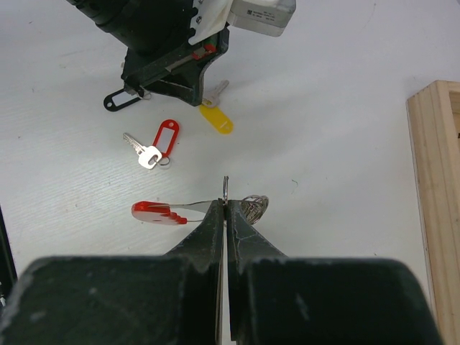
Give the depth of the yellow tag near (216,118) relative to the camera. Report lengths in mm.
340 millimetres
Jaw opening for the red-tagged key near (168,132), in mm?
22 millimetres
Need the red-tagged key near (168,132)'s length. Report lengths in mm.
40 millimetres
